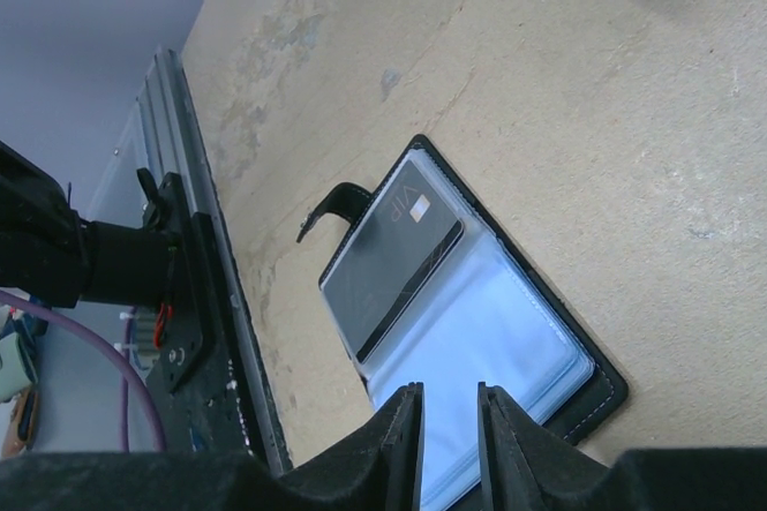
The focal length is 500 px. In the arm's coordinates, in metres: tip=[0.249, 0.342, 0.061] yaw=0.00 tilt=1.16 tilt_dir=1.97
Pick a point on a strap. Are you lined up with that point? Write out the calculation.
Strap: pixel (345, 202)
Going straight down, the gripper lands at: (529, 374)
Gap right in the image: about -0.107 m
Gap up in the image: about 0.089 m
Image right, in the arm's axes = (cos(yaw), sin(yaw)) = (cos(0.00), sin(0.00)) = (1.000, 0.000)
Image up, in the arm's axes = (-sin(yaw), cos(yaw)) = (0.000, 1.000)
Move = gap right * image right + gap up * image up = -0.107 * (1.000, 0.000) + 0.089 * (0.000, 1.000) = (-0.107, 0.089) m
Goal = tip + move = (0.249, 0.342) + (-0.107, 0.089) = (0.142, 0.431) m
Distance to move = sqrt((-0.107)^2 + 0.089^2) = 0.139 m
Lined up (within 0.02 m)? 0.139 >= 0.02, so no
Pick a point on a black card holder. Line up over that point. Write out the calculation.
Black card holder: pixel (596, 400)
Going straight down, the gripper lands at: (529, 374)
Gap right in the image: about 0.024 m
Gap up in the image: about -0.009 m
Image right, in the arm's axes = (cos(yaw), sin(yaw)) = (cos(0.00), sin(0.00)) = (1.000, 0.000)
Image up, in the arm's axes = (-sin(yaw), cos(yaw)) = (0.000, 1.000)
Move = gap right * image right + gap up * image up = 0.024 * (1.000, 0.000) + (-0.009) * (0.000, 1.000) = (0.024, -0.009) m
Goal = tip + move = (0.249, 0.342) + (0.024, -0.009) = (0.273, 0.333) m
Distance to move = sqrt(0.024^2 + (-0.009)^2) = 0.026 m
Lined up before moving (within 0.02 m)? 0.026 >= 0.02, so no
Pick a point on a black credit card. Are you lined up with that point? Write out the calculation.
Black credit card: pixel (399, 247)
Going straight down, the gripper lands at: (529, 374)
Gap right in the image: about -0.073 m
Gap up in the image: about 0.060 m
Image right, in the arm's axes = (cos(yaw), sin(yaw)) = (cos(0.00), sin(0.00)) = (1.000, 0.000)
Image up, in the arm's axes = (-sin(yaw), cos(yaw)) = (0.000, 1.000)
Move = gap right * image right + gap up * image up = -0.073 * (1.000, 0.000) + 0.060 * (0.000, 1.000) = (-0.073, 0.060) m
Goal = tip + move = (0.249, 0.342) + (-0.073, 0.060) = (0.176, 0.402) m
Distance to move = sqrt((-0.073)^2 + 0.060^2) = 0.094 m
Lined up (within 0.02 m)? 0.094 >= 0.02, so no
